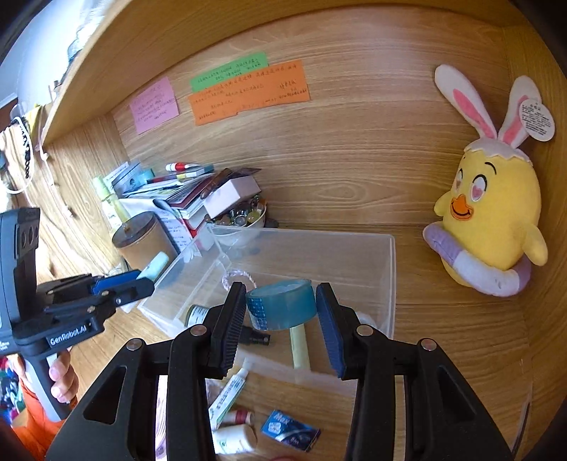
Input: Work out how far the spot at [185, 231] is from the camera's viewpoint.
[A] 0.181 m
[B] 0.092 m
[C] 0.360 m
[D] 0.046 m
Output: C
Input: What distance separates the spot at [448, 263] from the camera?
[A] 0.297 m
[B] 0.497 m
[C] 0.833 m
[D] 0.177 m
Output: D
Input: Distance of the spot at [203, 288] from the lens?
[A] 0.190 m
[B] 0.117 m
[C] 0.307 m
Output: C
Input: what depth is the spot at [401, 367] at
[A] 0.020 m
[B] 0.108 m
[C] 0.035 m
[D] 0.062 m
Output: D
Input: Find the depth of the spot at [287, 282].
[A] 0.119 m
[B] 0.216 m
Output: A
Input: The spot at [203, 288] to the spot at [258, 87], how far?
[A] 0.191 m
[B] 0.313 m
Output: B
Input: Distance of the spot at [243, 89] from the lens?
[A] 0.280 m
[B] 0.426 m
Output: A
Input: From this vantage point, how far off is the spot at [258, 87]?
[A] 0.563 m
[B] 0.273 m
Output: B
